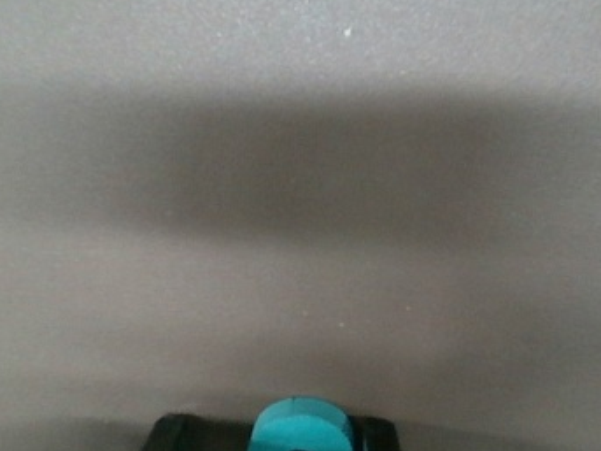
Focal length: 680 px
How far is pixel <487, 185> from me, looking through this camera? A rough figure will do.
141 mm
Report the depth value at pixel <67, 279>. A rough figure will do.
151 mm
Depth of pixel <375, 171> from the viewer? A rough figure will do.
142 mm
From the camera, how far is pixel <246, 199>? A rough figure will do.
145 mm
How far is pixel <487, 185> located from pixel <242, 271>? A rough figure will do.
55 mm
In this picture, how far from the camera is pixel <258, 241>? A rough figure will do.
147 mm
